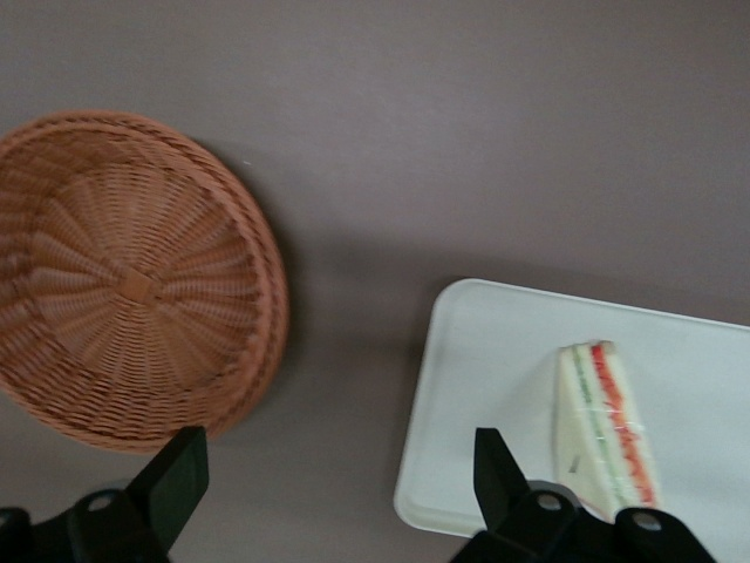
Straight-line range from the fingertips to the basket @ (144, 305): 33 centimeters.
